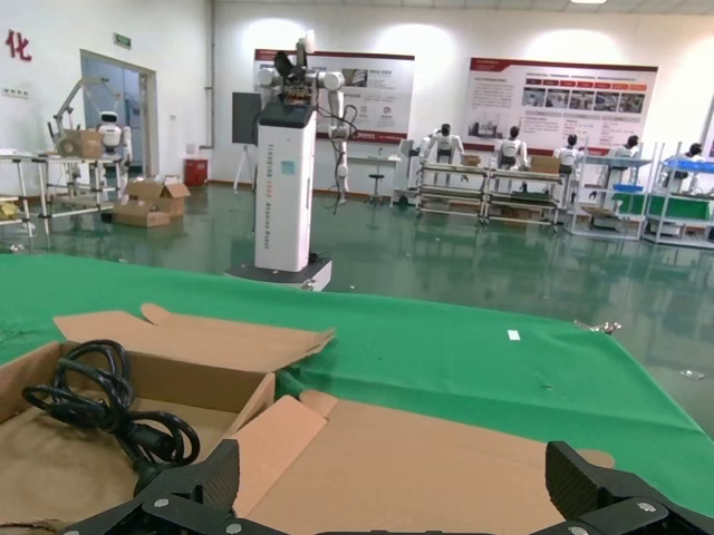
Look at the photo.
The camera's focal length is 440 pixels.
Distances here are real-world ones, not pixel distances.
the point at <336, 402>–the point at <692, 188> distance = 631 centimeters.
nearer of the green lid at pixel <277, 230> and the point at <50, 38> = Not found.
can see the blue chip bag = No.
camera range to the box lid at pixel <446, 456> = 40 centimeters.
